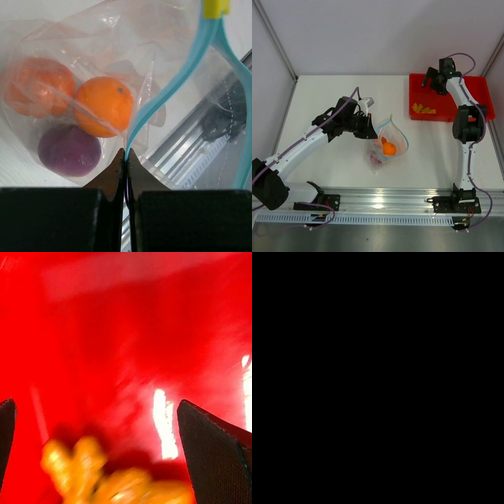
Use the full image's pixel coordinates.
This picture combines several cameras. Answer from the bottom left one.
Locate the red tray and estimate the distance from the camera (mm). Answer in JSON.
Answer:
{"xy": [148, 325], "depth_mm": 208}

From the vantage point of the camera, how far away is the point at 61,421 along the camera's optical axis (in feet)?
0.812

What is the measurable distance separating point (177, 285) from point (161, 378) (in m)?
0.067

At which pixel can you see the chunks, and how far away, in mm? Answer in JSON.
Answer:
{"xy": [114, 494], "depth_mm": 224}

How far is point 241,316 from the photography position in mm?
190

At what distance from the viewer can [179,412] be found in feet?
0.466

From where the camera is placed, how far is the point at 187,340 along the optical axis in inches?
7.98

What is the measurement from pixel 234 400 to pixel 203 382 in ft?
0.079

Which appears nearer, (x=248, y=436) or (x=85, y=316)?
(x=248, y=436)

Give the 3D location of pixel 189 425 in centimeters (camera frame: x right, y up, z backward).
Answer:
(2.9, -2.1, -12.9)

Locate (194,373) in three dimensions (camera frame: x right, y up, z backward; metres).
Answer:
(0.050, 0.005, -0.207)

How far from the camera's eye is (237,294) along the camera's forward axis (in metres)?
0.188

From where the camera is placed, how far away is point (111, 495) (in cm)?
22.5

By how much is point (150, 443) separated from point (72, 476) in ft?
0.243

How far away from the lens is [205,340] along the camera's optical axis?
19.9 centimetres

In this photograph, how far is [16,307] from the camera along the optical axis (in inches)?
8.95

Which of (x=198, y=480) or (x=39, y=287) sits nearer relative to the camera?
(x=198, y=480)

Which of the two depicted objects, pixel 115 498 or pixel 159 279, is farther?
pixel 115 498

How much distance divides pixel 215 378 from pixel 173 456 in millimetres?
73
